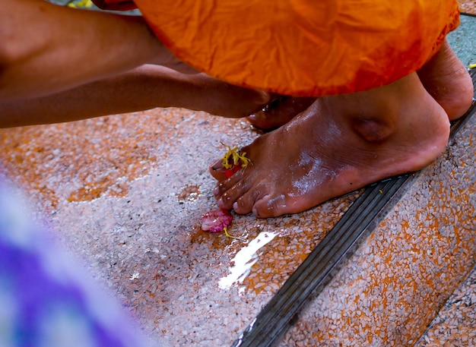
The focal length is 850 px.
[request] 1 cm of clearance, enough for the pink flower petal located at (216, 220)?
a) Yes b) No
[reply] b
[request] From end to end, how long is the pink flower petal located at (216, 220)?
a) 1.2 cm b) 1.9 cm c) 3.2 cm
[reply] c
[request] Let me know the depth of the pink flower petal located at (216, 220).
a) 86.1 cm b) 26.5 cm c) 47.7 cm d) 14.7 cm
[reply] a
